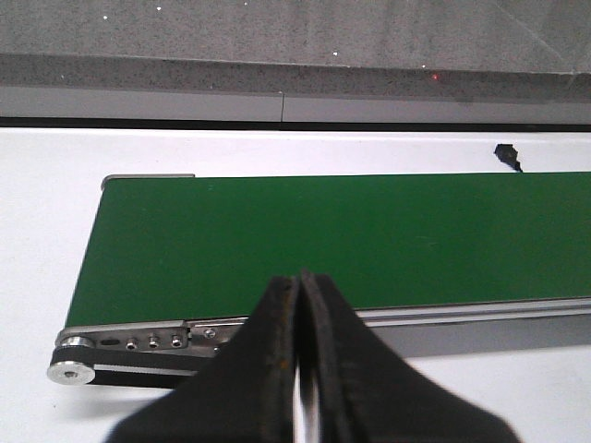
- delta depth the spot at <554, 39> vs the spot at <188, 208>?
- 28.7 centimeters
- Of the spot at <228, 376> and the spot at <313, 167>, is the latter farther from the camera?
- yes
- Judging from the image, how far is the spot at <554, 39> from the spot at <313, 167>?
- 42.6 centimeters
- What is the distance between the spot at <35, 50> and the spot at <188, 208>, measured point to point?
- 28.8 centimeters
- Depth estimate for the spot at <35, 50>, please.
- 50.5 centimeters
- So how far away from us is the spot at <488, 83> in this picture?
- 58.2 centimeters
